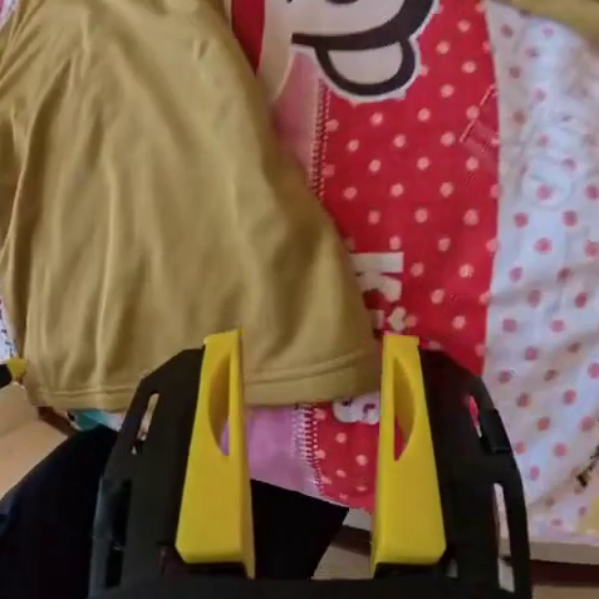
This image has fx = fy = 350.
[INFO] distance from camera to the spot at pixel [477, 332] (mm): 225
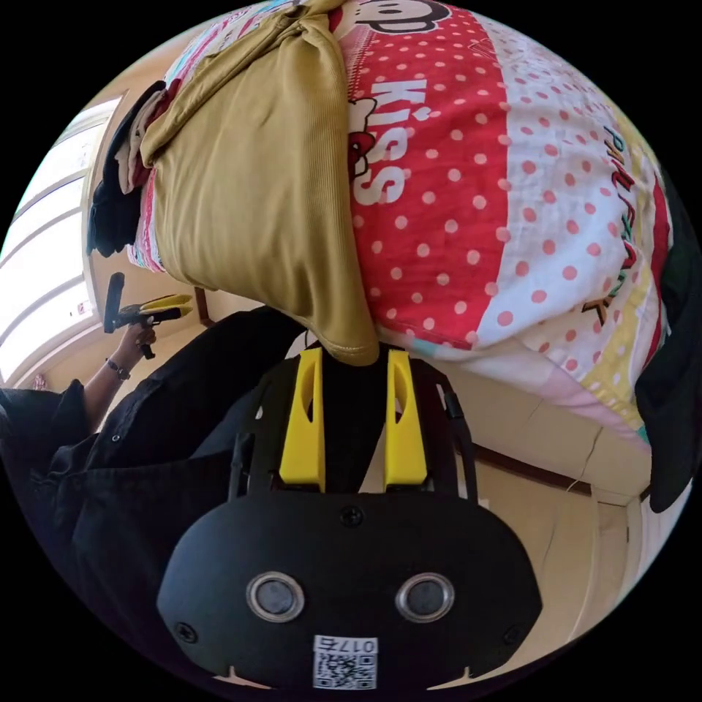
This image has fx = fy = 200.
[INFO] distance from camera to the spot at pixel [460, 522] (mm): 41
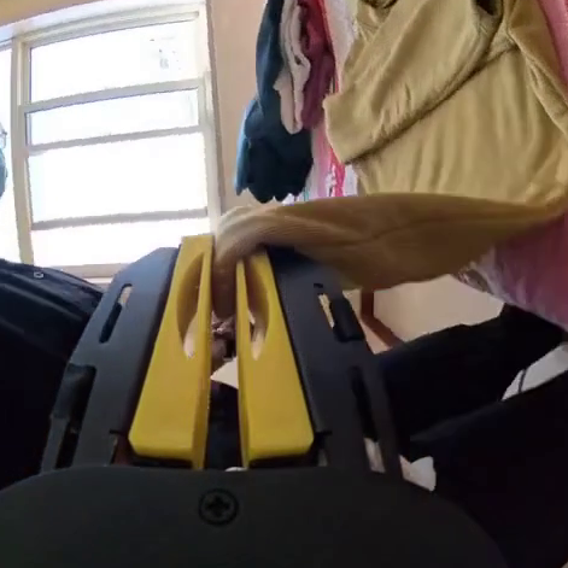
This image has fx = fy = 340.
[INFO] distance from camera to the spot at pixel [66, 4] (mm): 1628
